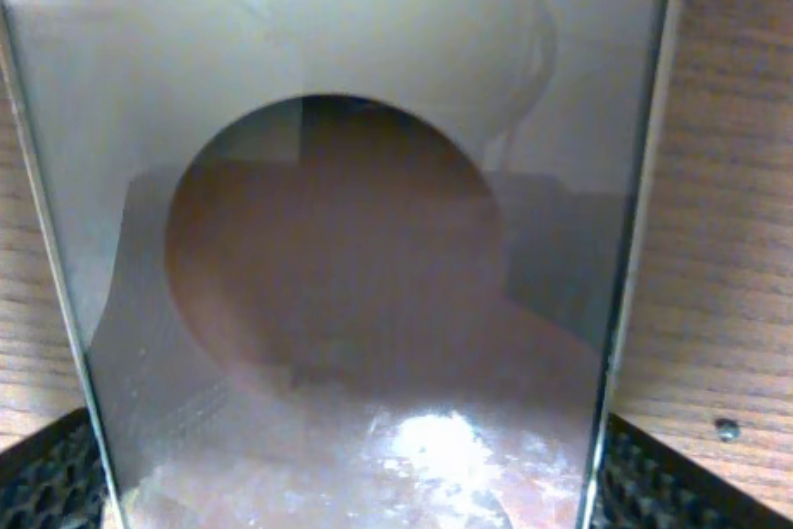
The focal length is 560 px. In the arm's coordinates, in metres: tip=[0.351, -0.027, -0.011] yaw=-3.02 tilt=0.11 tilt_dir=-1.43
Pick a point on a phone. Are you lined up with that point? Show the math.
Phone: pixel (341, 114)
Going straight down, the gripper lands at: (342, 443)
Offset right in the image ≈ 0.000 m
Offset up in the image ≈ 0.054 m
Image right, in the arm's axes = (cos(yaw), sin(yaw)) = (cos(-3.02), sin(-3.02)) = (-0.993, -0.121)
Image up, in the arm's axes = (-sin(yaw), cos(yaw)) = (0.121, -0.993)
Move = offset right × image right + offset up × image up = 0.000 × (-0.993, -0.121) + 0.054 × (0.121, -0.993) = (0.007, -0.054) m
New position = tip + move = (0.351, -0.027) + (0.007, -0.054) = (0.358, -0.081) m
Distance to move = √(0.007² + (-0.054)²) = 0.054 m
Lined up (within 0.02 m)? 0.054 ≥ 0.02, so no
